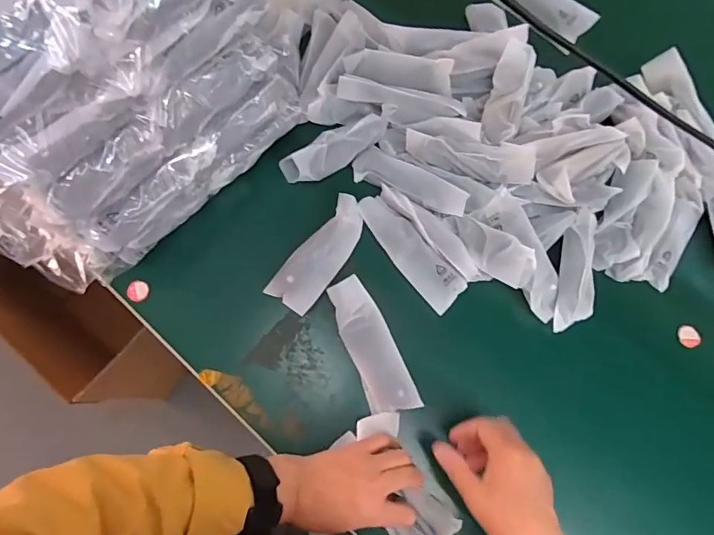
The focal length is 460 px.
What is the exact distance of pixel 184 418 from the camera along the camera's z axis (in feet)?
4.738

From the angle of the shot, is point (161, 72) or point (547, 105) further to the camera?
point (547, 105)

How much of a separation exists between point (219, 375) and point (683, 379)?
547mm

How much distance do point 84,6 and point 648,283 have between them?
0.609 m

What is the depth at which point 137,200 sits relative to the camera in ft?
1.508

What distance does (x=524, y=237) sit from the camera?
0.527 meters

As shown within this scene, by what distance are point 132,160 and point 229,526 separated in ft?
1.064

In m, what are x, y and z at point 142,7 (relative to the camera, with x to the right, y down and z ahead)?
(-0.152, -0.185, 0.325)

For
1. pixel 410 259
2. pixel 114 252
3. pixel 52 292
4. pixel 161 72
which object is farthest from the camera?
pixel 52 292

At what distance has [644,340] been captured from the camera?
55.6 cm

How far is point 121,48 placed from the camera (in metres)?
0.336

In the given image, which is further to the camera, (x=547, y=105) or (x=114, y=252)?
(x=547, y=105)

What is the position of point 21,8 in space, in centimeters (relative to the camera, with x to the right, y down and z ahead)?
(-20.9, -16.1, 28.5)

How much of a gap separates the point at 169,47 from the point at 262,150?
20.0cm

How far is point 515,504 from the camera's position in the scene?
378 mm

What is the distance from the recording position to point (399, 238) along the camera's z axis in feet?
1.771

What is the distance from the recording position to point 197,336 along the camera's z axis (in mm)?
662

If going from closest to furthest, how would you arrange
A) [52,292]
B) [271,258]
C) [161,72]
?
[161,72]
[271,258]
[52,292]

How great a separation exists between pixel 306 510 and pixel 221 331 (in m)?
0.338

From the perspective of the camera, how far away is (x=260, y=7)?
0.417m

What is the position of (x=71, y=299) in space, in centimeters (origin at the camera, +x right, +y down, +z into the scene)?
(-76.4, 8.5, 122.9)

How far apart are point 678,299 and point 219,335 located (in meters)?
0.604

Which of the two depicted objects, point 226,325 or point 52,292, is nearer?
point 226,325
